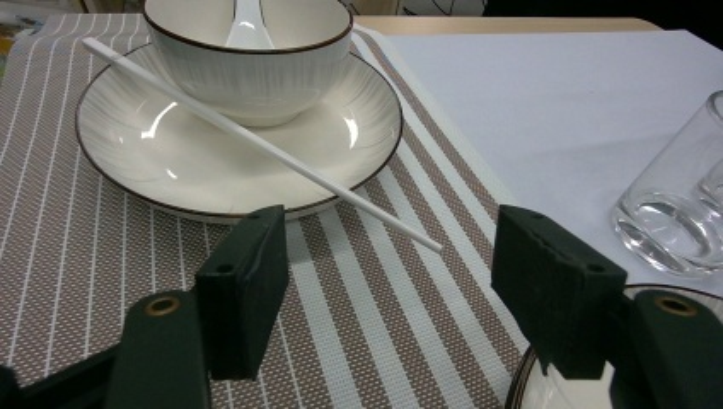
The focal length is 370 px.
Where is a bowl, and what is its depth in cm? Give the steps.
Position in the image: (260, 86)
Opposite edges: (161, 63), (341, 63)
Size in pixels = 341 - 161 = 180 px
True size ≈ 9.5 cm
Distance from the camera = focal length * true size / size in pixels = 370 * 9.5 / 180 = 19.5 cm
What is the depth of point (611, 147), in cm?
29.8
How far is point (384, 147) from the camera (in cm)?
21.8
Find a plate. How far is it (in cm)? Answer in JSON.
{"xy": [537, 391], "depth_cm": 13.2}
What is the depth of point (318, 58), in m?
0.189
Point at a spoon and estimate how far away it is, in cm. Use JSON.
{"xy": [249, 38], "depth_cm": 23.7}
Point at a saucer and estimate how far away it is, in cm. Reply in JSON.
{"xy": [176, 162], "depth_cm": 21.4}
